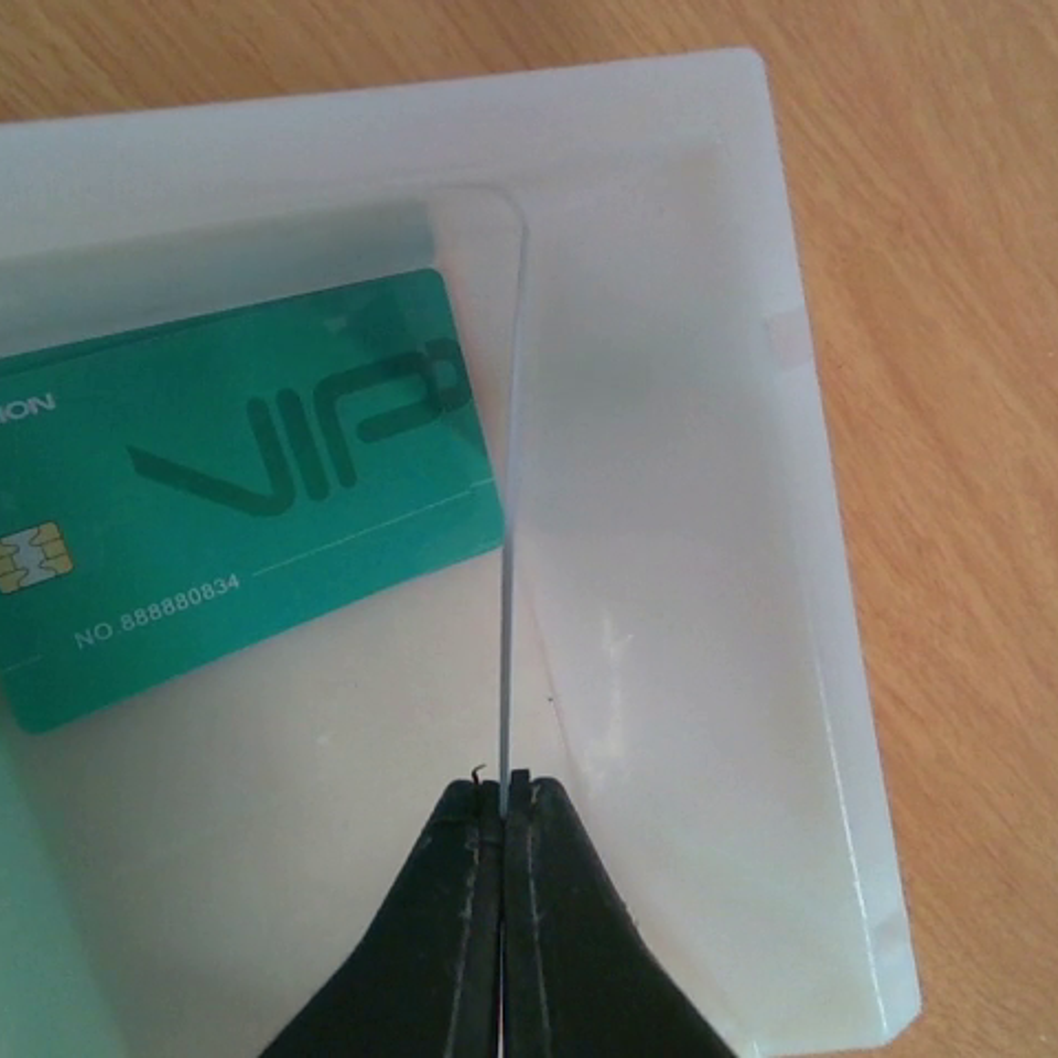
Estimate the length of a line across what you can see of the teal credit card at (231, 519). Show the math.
Physical span: about 5.5 cm
Opposite edges: (154, 328), (277, 630)
Apparent span = sqrt((277 - 154)^2 + (630 - 328)^2) = 326 px
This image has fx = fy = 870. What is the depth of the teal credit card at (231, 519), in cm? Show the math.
Depth = focal length * physical span / apparent span = 870 * 5.5 / 326 = 14.7 cm
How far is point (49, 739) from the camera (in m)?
0.141
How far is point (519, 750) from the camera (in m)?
0.185
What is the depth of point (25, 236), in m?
0.069
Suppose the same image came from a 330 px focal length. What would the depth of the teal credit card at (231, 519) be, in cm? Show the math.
Depth = focal length * physical span / apparent span = 330 * 5.5 / 326 = 5.6 cm
